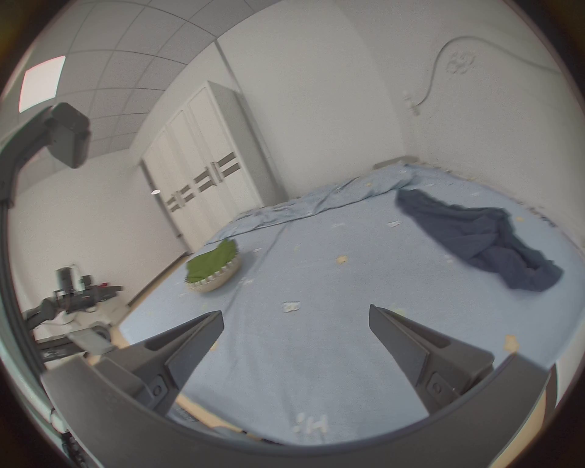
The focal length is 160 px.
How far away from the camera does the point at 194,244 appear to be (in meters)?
2.275

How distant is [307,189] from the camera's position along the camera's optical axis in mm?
1926

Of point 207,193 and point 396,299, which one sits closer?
point 396,299

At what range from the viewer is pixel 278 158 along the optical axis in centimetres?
182.6

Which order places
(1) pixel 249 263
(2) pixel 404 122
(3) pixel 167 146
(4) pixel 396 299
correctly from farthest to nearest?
(3) pixel 167 146 > (2) pixel 404 122 > (1) pixel 249 263 > (4) pixel 396 299

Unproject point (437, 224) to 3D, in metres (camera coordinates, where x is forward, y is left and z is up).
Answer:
(0.376, -0.443, 0.031)

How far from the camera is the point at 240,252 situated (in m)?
0.824

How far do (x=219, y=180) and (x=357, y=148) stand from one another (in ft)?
5.111

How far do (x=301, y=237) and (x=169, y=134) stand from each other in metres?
2.126

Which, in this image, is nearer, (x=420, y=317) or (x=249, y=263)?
(x=420, y=317)

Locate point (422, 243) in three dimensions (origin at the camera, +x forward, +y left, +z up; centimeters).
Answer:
(35.9, -35.8, -2.3)

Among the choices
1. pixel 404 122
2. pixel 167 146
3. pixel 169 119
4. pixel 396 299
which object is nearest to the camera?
pixel 396 299

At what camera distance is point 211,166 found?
5.059 ft

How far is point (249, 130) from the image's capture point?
1.653 metres

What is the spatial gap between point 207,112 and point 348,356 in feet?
6.585

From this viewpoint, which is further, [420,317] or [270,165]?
[270,165]

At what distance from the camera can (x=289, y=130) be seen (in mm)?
1632

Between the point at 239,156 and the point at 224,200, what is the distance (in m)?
0.548

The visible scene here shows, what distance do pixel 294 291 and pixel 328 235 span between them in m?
0.284

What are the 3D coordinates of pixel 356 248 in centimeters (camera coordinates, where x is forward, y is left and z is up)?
(47.1, -20.1, -4.3)

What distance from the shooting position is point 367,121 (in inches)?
53.91

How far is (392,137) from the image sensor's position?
1372mm

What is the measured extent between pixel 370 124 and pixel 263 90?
1.287 m
